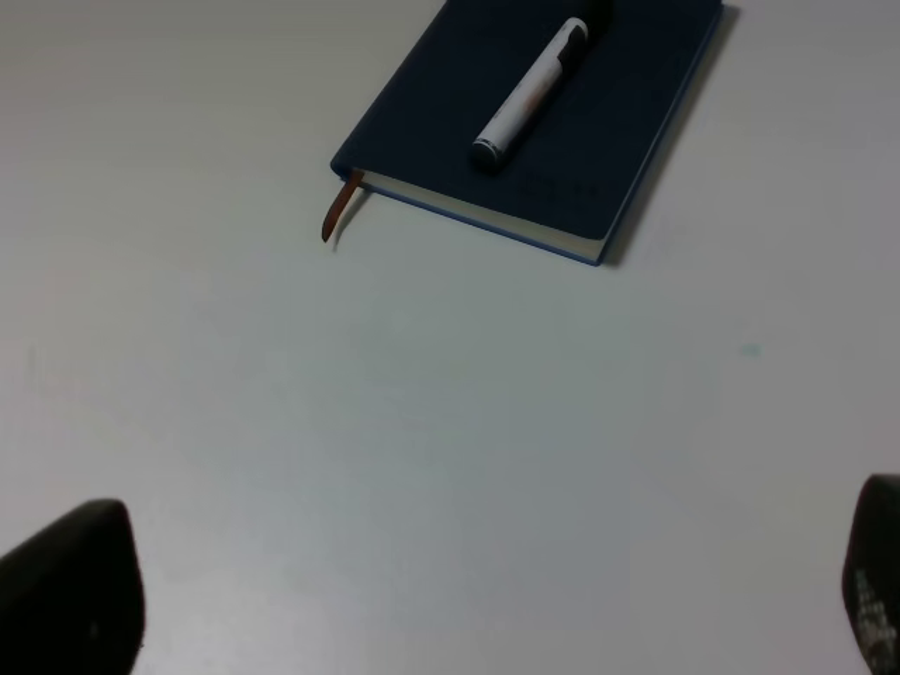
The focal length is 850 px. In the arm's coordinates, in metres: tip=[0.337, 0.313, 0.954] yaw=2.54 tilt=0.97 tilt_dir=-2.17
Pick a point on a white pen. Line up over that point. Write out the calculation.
White pen: pixel (530, 93)
Going straight down, the gripper lands: below the image
Error right in the image ≈ 0.034 m
Error up in the image ≈ 0.300 m
Image right, in the arm's axes = (cos(yaw), sin(yaw)) = (cos(2.54), sin(2.54)) = (-0.824, 0.566)
Image up, in the arm's axes = (-sin(yaw), cos(yaw)) = (-0.566, -0.824)
Move = error right * image right + error up * image up = 0.034 * (-0.824, 0.566) + 0.300 * (-0.566, -0.824) = (-0.198, -0.228) m
Goal = tip + move = (0.337, 0.313) + (-0.198, -0.228) = (0.139, 0.085) m
Distance to move = sqrt((-0.198)^2 + (-0.228)^2) = 0.302 m
Lined up before the move (within 0.02 m)? 0.302 >= 0.02, so no
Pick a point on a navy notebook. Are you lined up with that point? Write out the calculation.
Navy notebook: pixel (619, 128)
Going straight down, the gripper lands: below the image
Error right in the image ≈ 0.080 m
Error up in the image ≈ 0.287 m
Image right, in the arm's axes = (cos(yaw), sin(yaw)) = (cos(2.54), sin(2.54)) = (-0.824, 0.566)
Image up, in the arm's axes = (-sin(yaw), cos(yaw)) = (-0.566, -0.824)
Move = error right * image right + error up * image up = 0.080 * (-0.824, 0.566) + 0.287 * (-0.566, -0.824) = (-0.228, -0.191) m
Goal = tip + move = (0.337, 0.313) + (-0.228, -0.191) = (0.109, 0.122) m
Distance to move = sqrt((-0.228)^2 + (-0.191)^2) = 0.297 m
Lined up (within 0.02 m)? 0.297 >= 0.02, so no
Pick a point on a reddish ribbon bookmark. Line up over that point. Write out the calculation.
Reddish ribbon bookmark: pixel (339, 207)
Going straight down, the gripper lands: below the image
Error right in the image ≈ -0.064 m
Error up in the image ≈ 0.250 m
Image right, in the arm's axes = (cos(yaw), sin(yaw)) = (cos(2.54), sin(2.54)) = (-0.824, 0.566)
Image up, in the arm's axes = (-sin(yaw), cos(yaw)) = (-0.566, -0.824)
Move = error right * image right + error up * image up = -0.064 * (-0.824, 0.566) + 0.250 * (-0.566, -0.824) = (-0.089, -0.242) m
Goal = tip + move = (0.337, 0.313) + (-0.089, -0.242) = (0.248, 0.071) m
Distance to move = sqrt((-0.089)^2 + (-0.242)^2) = 0.258 m
Lined up before the move (within 0.02 m)? 0.258 >= 0.02, so no
